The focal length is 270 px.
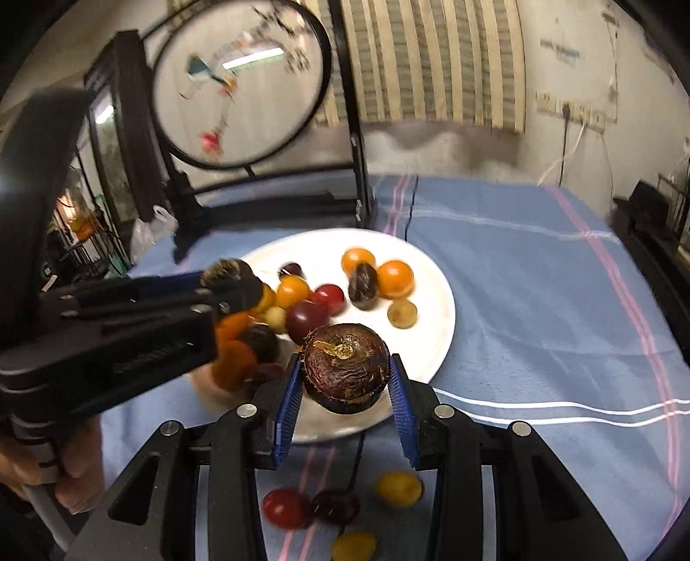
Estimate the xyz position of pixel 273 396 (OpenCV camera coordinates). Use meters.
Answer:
(-0.025, 0.036, 0.086)

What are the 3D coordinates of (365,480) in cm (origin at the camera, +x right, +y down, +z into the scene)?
(1.2, 12.4, 14.6)

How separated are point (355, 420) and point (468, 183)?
0.506 meters

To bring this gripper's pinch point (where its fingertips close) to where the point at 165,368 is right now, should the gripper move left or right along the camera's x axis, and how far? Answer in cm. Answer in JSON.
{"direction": "left", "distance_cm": 5.3}

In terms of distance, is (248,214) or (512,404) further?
(248,214)

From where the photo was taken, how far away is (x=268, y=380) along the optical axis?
16.7cm

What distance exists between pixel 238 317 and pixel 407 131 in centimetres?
92.4

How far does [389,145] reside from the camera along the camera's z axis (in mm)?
886

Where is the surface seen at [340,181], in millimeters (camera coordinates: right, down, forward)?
(-12, -244, 541)

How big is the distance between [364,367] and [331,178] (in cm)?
53.9

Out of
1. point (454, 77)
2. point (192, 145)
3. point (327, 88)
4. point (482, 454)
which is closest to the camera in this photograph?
point (482, 454)

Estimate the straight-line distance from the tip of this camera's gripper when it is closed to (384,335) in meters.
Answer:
0.106

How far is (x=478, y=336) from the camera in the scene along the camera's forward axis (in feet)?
0.701

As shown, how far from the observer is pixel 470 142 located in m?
0.782

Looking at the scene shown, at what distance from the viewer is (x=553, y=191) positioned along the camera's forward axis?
417 mm

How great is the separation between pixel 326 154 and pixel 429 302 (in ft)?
3.085

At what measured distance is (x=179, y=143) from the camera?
312 mm

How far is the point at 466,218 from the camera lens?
37.4 cm

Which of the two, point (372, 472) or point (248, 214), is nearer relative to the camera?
point (372, 472)

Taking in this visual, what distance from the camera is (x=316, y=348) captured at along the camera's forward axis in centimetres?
11.0

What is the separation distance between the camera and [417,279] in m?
0.254

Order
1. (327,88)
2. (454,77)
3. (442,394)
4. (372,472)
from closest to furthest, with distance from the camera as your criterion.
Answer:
(372,472), (442,394), (327,88), (454,77)

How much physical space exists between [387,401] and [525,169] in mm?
1043

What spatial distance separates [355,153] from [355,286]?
18.1 centimetres

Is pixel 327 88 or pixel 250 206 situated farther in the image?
pixel 250 206

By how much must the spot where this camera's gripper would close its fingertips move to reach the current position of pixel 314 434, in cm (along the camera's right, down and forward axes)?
(-2.0, 4.8, 1.4)

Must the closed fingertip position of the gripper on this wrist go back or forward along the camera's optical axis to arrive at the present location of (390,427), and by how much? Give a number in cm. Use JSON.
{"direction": "forward", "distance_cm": 4.2}
